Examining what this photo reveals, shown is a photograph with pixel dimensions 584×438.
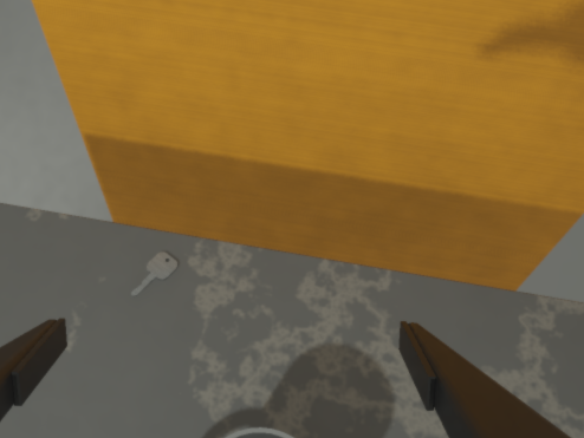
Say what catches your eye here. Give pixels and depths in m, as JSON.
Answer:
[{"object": "key", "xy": [157, 270], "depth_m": 0.547}]

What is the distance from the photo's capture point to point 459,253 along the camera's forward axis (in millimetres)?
1063

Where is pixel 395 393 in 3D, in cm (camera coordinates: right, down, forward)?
(8.5, 14.4, 50.5)

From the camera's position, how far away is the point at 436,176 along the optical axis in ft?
2.937

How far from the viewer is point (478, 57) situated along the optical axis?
702mm

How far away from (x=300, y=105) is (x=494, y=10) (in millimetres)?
268

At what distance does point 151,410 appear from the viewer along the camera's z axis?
485 mm

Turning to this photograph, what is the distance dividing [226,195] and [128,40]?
0.337 meters

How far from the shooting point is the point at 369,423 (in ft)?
1.611

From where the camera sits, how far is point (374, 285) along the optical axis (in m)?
0.556

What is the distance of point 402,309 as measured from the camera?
54.5cm

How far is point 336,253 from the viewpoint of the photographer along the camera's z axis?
113.2 centimetres

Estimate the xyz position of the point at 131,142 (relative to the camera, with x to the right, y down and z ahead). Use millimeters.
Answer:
(-250, -120, 941)

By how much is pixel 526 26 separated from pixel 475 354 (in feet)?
1.174

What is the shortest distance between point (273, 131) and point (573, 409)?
1.714ft
